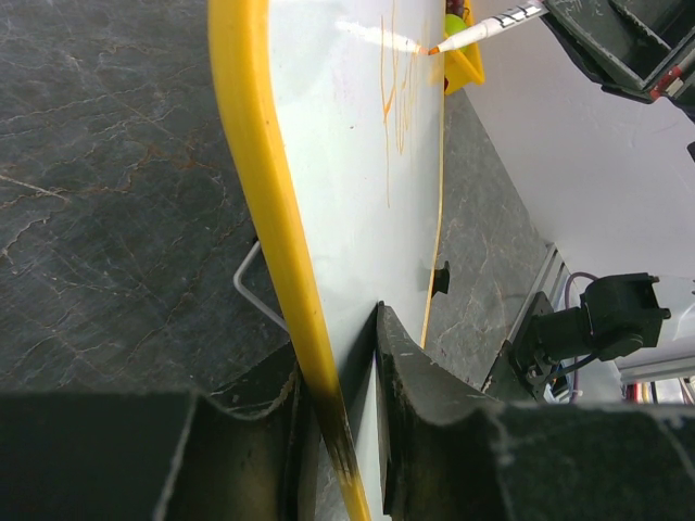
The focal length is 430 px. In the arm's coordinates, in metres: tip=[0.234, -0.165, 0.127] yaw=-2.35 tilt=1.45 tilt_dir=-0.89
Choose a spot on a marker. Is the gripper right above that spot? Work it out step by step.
Marker: at (517, 15)
Where the gripper would land: (347, 317)
Offset right in the image ≈ 0.069 m
Offset up in the image ≈ 0.185 m
Image right, in the arm's axes = (cos(yaw), sin(yaw)) = (cos(-2.35), sin(-2.35)) = (-0.703, -0.711)
Image up, in the arm's axes = (-sin(yaw), cos(yaw)) = (0.711, -0.703)
Move = offset right × image right + offset up × image up = 0.069 × (-0.703, -0.711) + 0.185 × (0.711, -0.703) = (0.083, -0.179) m
New position = tip + move = (0.234, -0.165) + (0.083, -0.179) = (0.317, -0.344) m
Distance to move = √(0.083² + (-0.179)²) = 0.197 m
Lined up (within 0.02 m)? 0.197 ≥ 0.02, so no
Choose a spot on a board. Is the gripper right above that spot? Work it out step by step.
Board: at (331, 105)
Where the gripper would land: (347, 317)
Offset right in the image ≈ -0.055 m
Offset up in the image ≈ 0.014 m
Image right, in the arm's axes = (cos(yaw), sin(yaw)) = (cos(-2.35), sin(-2.35)) = (-0.703, -0.711)
Image up, in the arm's axes = (-sin(yaw), cos(yaw)) = (0.711, -0.703)
Move = offset right × image right + offset up × image up = -0.055 × (-0.703, -0.711) + 0.014 × (0.711, -0.703) = (0.049, 0.029) m
New position = tip + move = (0.234, -0.165) + (0.049, 0.029) = (0.283, -0.136) m
Distance to move = √(0.049² + 0.029²) = 0.057 m
Lined up (within 0.02 m)? 0.057 ≥ 0.02, so no
